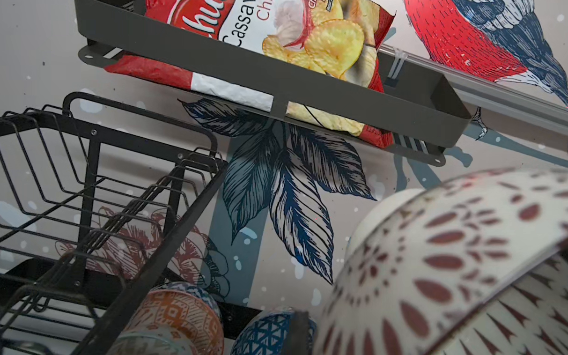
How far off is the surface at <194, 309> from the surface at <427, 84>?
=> Estimated: 38.2 cm.
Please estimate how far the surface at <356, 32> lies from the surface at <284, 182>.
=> Approximately 25.6 cm.
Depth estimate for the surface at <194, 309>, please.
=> It's roughly 36.3 cm from the lens.
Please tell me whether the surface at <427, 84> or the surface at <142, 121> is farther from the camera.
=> The surface at <142, 121> is further.
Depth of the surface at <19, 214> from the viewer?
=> 52.8 cm, roughly.
